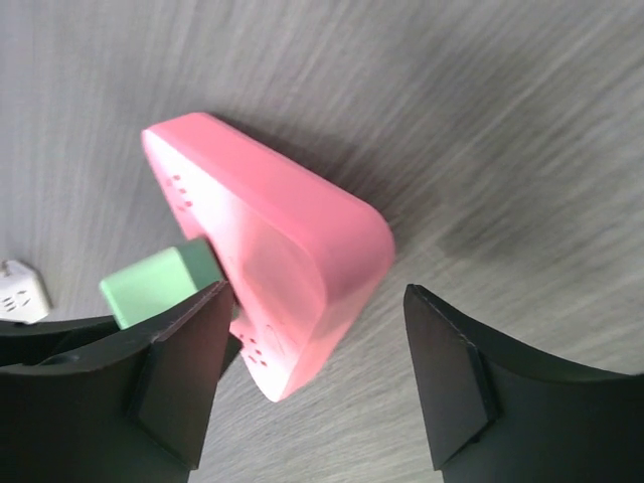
If the picture were rotated 90 degrees to the left, would the pink socket sit above or below the green plug? -> Above.
Putting the green plug and the pink socket in a lunchbox without changing their sideways order in the image, on which side does the pink socket end up: left or right? -> Right.
